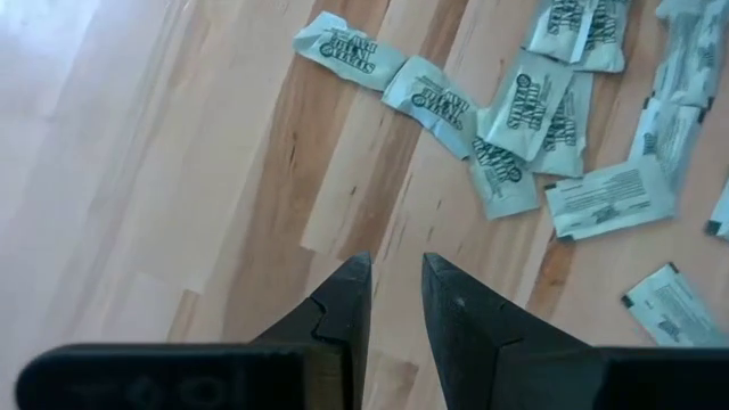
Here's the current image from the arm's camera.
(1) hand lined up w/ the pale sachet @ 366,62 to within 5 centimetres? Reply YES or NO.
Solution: NO
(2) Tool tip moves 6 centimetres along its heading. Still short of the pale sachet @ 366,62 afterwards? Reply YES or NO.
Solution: YES
